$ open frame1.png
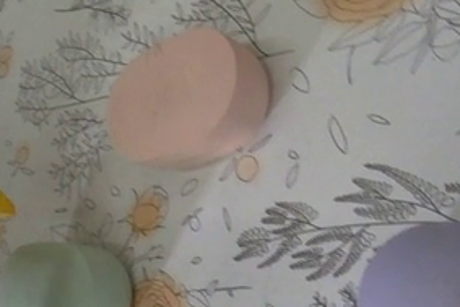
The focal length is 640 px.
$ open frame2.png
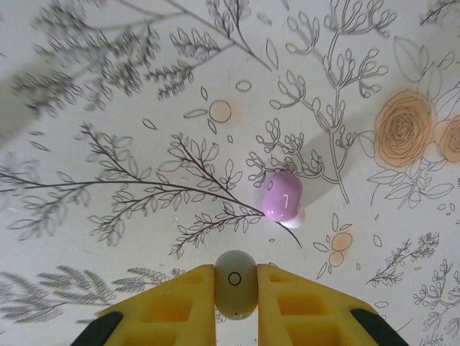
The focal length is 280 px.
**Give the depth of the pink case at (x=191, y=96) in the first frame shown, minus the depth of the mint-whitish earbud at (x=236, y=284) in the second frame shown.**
117 mm

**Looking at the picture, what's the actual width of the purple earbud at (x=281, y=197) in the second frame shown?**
around 15 mm

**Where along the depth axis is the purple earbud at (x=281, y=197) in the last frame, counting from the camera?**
around 115 mm

